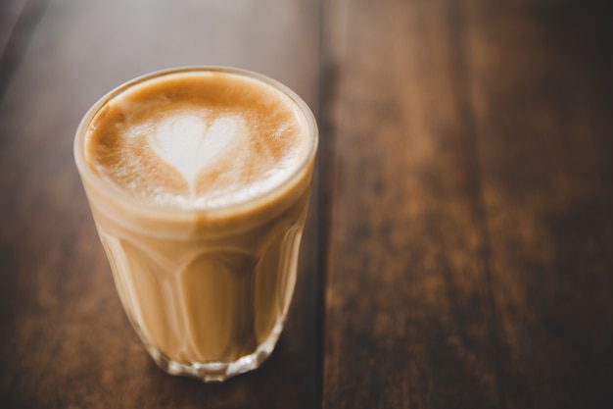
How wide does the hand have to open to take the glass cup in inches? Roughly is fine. Roughly 3 inches
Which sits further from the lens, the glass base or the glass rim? The glass base
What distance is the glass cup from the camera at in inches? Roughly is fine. Roughly 12 inches
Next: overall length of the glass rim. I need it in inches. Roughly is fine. Roughly 3 inches
